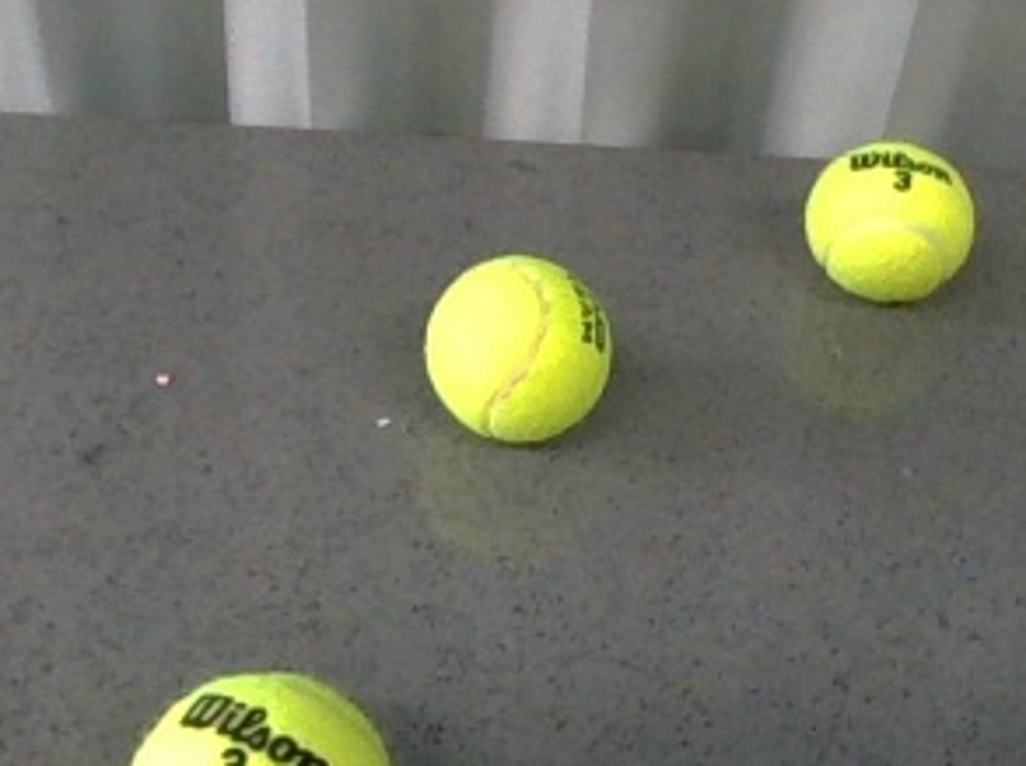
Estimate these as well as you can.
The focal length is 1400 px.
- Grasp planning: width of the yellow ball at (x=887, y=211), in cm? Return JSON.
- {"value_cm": 6.6}
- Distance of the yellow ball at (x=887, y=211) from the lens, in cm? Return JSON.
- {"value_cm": 57.5}
